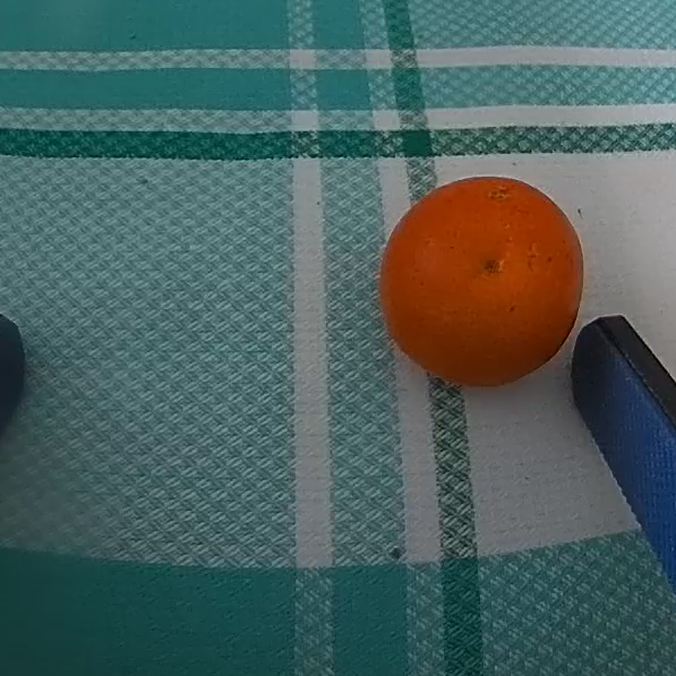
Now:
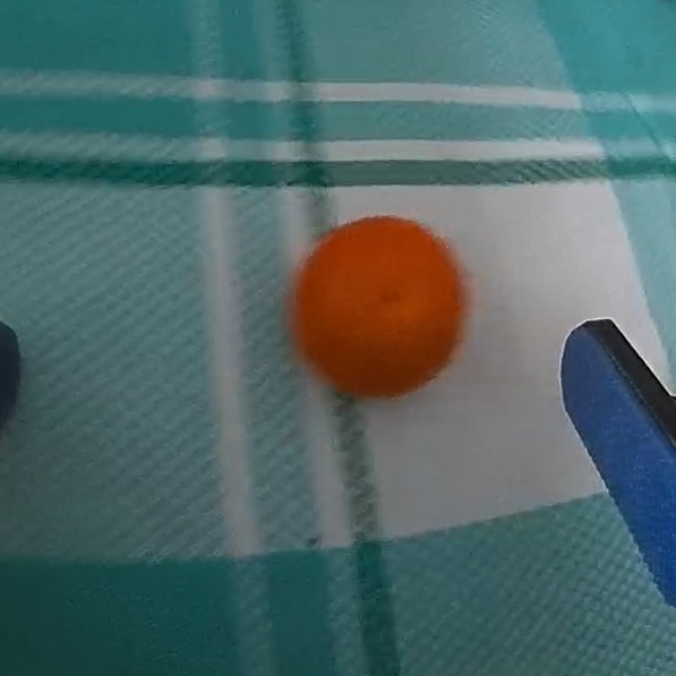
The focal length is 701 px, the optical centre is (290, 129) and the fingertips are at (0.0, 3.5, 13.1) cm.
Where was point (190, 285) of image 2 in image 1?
[273, 263]
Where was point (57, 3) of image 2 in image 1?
out of view
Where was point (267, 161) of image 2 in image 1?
[365, 131]
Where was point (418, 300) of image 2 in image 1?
[521, 269]
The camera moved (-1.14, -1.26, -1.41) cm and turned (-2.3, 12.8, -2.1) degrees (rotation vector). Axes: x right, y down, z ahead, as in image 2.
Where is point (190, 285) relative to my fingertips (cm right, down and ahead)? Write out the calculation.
Match in image 1: (273, 263)
Lens distortion: small
Corrected for the turn = (273, 263) rotated by (2.3, -12.8, 2.1) degrees = (109, 234)
Shift in x = 109 - 190 = -81 px
Pixels from centre = 109 - 290 = -181 px
Depth = (focal length * move right - pixels from centre * move ahead) / shift = (701 * (-1.14) - (-181) * (-1.41)) / (-81) = (-799.14 - 255.21) / (-81) = -1054.35 / (-81) = 13.0 cm
Right of the camera = (x - centre x) * depth / focal length = (190 - 290) * 13.0 / 701 = -1.9 cm
Down from the camera = (y - centre y) * depth / focal length = (285 - 129) * 13.0 / 701 = 2.9 cm
From the fingertips = (right, down, depth) - fingertips = (-1.9, 2.9, 13.0) - (0.0, 3.5, 13.1) = (-1.9, -0.6, -0.1) cm
Between the fingers? yes
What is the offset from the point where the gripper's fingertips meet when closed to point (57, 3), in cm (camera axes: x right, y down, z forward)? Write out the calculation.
Match in image 1: out of view, so can't triangulate
Depth ≈ 16.9 cm
Right of the camera ≈ -5.9 cm
Down from the camera ≈ -3.2 cm
From the fingertips = (right, down, depth) - fingertips = (-5.9, -3.2, 16.9) - (0.0, 3.5, 13.1) = (-5.9, -6.7, 3.8) cm
Between the fingers? no
